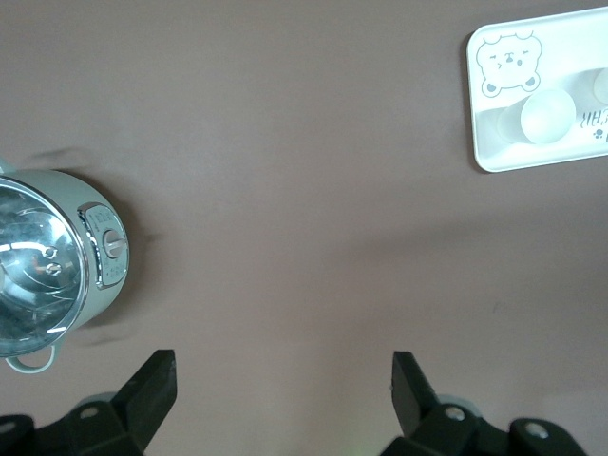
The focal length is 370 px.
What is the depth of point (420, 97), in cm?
57.6
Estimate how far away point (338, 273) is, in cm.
61.8
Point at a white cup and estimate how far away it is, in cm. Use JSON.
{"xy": [541, 118], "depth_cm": 50.5}
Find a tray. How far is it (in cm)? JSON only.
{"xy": [558, 51], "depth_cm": 56.9}
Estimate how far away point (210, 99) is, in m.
0.569
